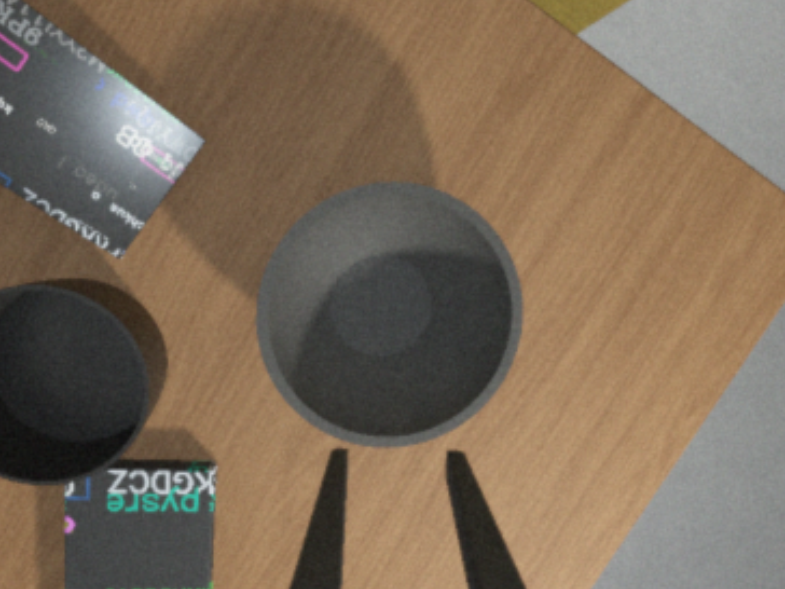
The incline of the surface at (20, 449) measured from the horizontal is 88°.
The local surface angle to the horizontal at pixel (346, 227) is 52°.
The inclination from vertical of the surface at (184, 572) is 90°.
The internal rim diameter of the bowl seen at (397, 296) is 10cm.
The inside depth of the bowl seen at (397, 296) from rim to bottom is 4cm.
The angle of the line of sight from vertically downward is 12°.
